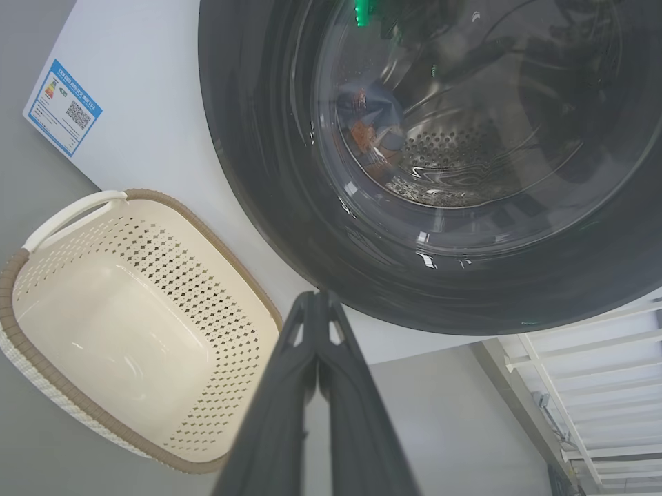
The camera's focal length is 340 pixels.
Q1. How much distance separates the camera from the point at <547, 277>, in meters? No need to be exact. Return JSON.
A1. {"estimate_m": 0.34}

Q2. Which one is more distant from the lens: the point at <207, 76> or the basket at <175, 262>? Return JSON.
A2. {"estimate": "basket at <175, 262>"}

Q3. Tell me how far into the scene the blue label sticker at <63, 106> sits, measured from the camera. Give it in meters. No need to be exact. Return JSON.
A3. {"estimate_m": 0.37}

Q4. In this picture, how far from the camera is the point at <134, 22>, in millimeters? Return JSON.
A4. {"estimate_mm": 298}

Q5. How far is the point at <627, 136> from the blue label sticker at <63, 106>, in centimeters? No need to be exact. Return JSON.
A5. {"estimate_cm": 57}

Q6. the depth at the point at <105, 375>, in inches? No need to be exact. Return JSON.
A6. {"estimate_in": 16}

